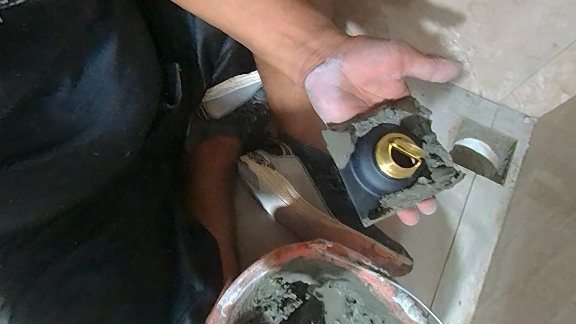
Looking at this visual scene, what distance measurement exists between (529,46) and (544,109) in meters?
0.148

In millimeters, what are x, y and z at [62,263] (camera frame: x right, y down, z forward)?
(-223, 101, 286)

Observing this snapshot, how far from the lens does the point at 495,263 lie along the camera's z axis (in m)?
0.445

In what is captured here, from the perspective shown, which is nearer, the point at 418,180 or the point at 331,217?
the point at 418,180

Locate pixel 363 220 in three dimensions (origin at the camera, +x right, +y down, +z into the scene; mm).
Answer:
(69, 54, 264)

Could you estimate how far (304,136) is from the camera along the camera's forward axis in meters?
0.442

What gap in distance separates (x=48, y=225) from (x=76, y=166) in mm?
68

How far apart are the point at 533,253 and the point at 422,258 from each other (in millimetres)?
139

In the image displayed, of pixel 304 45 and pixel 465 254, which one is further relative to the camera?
pixel 465 254

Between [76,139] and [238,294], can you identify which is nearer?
[76,139]

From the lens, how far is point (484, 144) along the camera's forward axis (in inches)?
22.63

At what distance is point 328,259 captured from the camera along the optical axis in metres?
0.322

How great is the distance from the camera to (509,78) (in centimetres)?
50.4

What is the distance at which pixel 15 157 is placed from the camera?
9.21 inches

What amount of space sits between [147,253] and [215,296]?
88 millimetres

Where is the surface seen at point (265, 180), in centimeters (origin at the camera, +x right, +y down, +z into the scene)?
(-3.2, 2.6, 41.6)

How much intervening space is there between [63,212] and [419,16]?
0.575 m

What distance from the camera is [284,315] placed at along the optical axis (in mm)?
355

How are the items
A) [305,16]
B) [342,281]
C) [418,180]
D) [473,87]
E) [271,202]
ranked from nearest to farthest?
1. [418,180]
2. [305,16]
3. [342,281]
4. [271,202]
5. [473,87]

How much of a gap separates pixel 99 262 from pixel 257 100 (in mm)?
314

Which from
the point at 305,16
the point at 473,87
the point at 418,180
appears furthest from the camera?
the point at 473,87

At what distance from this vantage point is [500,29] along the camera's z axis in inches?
17.55

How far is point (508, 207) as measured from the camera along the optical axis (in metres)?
0.487
